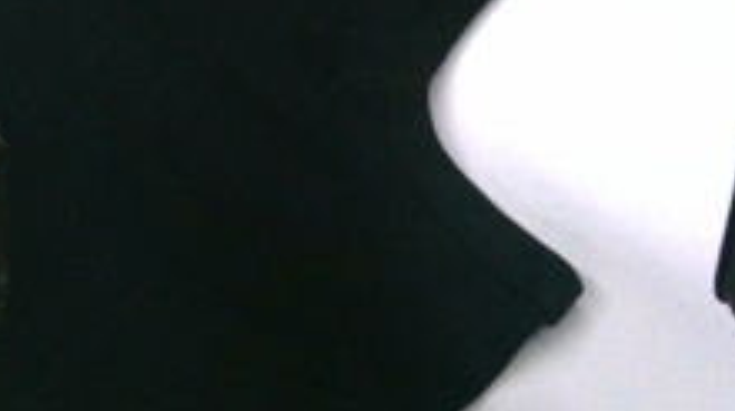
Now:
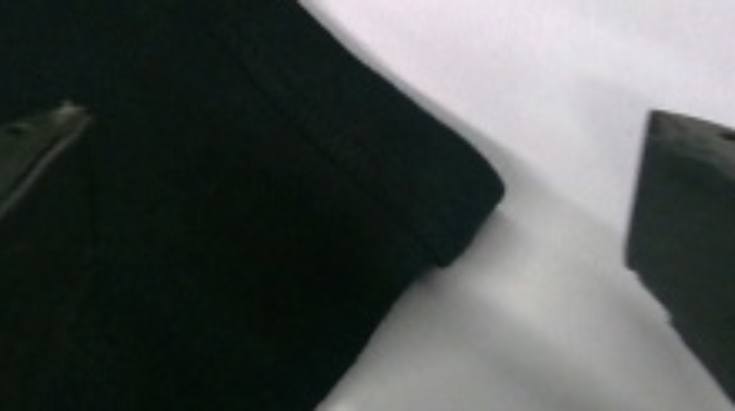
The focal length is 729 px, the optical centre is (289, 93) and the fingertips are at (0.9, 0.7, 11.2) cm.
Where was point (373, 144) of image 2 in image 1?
[512, 259]
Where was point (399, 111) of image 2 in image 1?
[527, 246]
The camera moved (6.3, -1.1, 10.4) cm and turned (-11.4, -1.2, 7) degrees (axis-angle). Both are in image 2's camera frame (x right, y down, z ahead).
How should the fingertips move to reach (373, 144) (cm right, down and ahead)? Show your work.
Match in image 1: (512, 259)
Lens distortion: small
With the camera's turn undone = (512, 259) rotated by (11.4, 1.2, -7) degrees = (533, 83)
Disparity in x = 533 - 373 = 160 px
Pixels from centre = 533 - 289 = 244 px
Depth = (focal length · move right - pixels from centre · move ahead) / disparity = (729 · 6.3 - 244 · 10.4) / 160 = (4592.7 - 2537.6) / 160 = 2055.1 / 160 = 12.8 cm
Right of the camera = (x - centre x) · depth / focal length = (373 - 289) · 12.8 / 729 = 1.5 cm
Down from the camera = (y - centre y) · depth / focal length = (144 - 93) · 12.8 / 729 = 0.9 cm
Offset = (right, down, depth) - fingertips = (1.5, 0.9, 12.8) - (0.9, 0.7, 11.2) = (0.6, 0.2, 1.6) cm
Between the fingers? maybe
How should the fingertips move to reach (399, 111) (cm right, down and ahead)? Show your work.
Match in image 1: (527, 246)
Lens distortion: small
With the camera's turn undone = (527, 246) rotated by (11.4, 1.2, -7) degrees = (548, 69)
Disparity in x = 548 - 399 = 149 px
Pixels from centre = 548 - 289 = 259 px
Depth = (focal length · move right - pixels from centre · move ahead) / disparity = (729 · 6.3 - 259 · 10.4) / 149 = (4592.7 - 2693.6) / 149 = 1899.1 / 149 = 12.7 cm
Right of the camera = (x - centre x) · depth / focal length = (399 - 289) · 12.7 / 729 = 1.9 cm
Down from the camera = (y - centre y) · depth / focal length = (111 - 93) · 12.7 / 729 = 0.3 cm
Offset = (right, down, depth) - fingertips = (1.9, 0.3, 12.7) - (0.9, 0.7, 11.2) = (1.0, -0.4, 1.5) cm
Between the fingers? no
